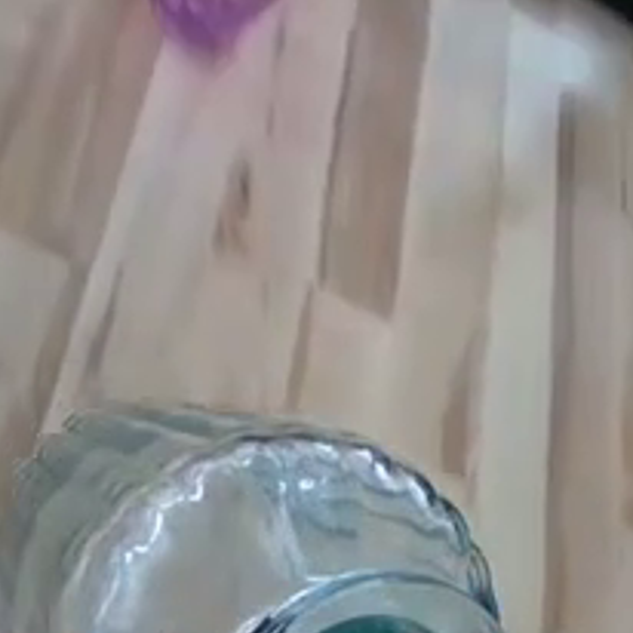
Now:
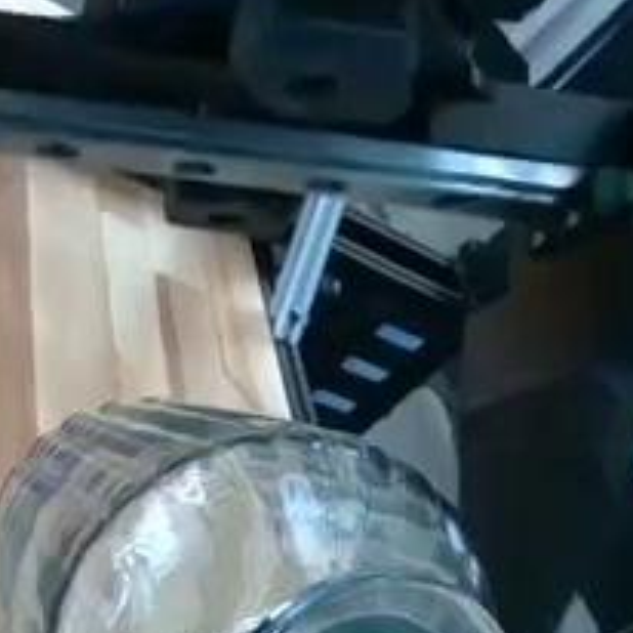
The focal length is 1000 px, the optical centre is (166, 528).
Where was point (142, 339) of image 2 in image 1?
[536, 157]
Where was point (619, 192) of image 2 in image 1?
moved
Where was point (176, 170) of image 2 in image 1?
moved
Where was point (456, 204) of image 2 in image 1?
moved
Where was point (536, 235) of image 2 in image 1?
moved
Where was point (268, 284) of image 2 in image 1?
out of view
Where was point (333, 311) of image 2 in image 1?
out of view
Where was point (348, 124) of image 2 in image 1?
moved
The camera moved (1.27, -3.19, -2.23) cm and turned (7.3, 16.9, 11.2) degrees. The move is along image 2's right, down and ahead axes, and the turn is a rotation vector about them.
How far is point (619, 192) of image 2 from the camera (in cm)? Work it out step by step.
Same point in image 1: it moved, so can't triangulate
Depth by eye ≈ 14.2 cm
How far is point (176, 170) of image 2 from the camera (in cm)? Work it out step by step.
Same point in image 1: it moved, so can't triangulate
Depth by eye ≈ 14.5 cm
